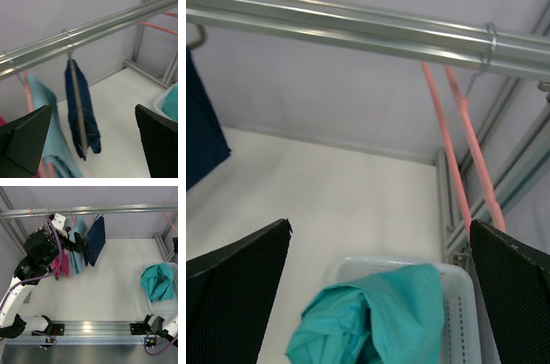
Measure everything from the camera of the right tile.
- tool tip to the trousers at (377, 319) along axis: 3 centimetres
